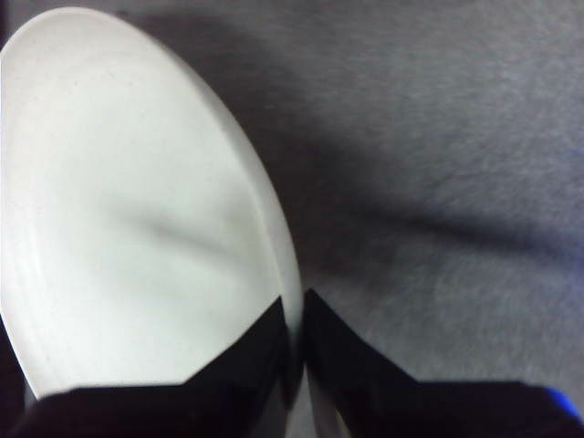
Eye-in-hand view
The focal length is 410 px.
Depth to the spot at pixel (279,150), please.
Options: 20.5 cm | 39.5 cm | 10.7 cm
20.5 cm
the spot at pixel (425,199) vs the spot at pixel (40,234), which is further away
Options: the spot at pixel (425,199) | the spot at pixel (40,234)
the spot at pixel (40,234)
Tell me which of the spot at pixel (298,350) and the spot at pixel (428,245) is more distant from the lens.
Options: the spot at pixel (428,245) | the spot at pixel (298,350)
the spot at pixel (428,245)
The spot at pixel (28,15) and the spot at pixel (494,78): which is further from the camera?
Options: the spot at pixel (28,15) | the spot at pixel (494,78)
the spot at pixel (28,15)
